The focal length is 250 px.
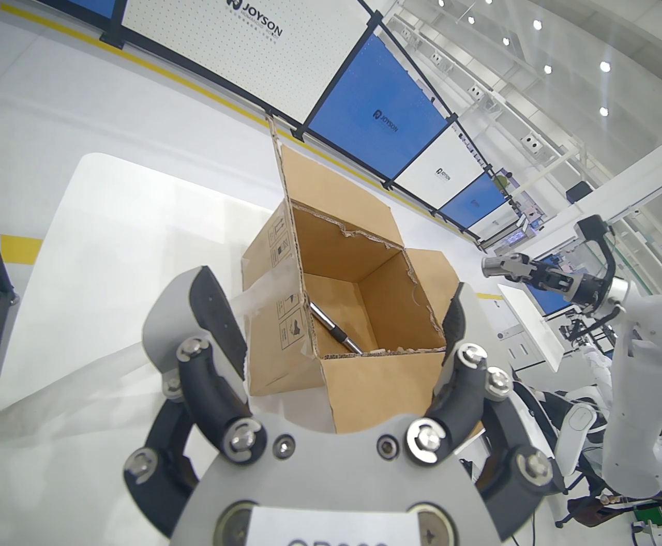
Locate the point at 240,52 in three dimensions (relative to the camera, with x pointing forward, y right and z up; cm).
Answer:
(171.8, -70.6, 161.9)

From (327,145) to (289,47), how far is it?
931mm

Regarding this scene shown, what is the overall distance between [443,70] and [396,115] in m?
3.05

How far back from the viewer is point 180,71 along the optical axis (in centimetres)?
170.1

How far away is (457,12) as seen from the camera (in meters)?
4.43

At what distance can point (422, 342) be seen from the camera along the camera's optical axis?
1.633 feet

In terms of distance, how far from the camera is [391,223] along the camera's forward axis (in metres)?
0.56

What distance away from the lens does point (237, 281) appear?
0.42m

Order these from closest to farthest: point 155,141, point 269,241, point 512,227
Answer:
point 269,241
point 155,141
point 512,227

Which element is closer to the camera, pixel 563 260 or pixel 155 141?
pixel 155 141

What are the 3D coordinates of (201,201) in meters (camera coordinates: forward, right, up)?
(0.462, -0.257, 0.136)

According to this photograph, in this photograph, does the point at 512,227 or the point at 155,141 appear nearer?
the point at 155,141

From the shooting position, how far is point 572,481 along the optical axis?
76.16 inches

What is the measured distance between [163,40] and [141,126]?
86.8 cm

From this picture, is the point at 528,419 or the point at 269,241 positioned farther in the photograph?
the point at 528,419

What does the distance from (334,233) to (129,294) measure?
31.1cm

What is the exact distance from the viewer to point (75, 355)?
0.24 m

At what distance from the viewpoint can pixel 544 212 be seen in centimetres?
493.3

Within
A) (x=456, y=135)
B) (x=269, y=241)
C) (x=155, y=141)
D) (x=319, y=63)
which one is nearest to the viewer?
(x=269, y=241)

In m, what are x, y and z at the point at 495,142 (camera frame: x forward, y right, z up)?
(5.089, 3.368, 2.777)

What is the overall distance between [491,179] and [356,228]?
4169 mm

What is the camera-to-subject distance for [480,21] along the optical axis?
4398 mm

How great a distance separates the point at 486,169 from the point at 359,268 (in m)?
3.87
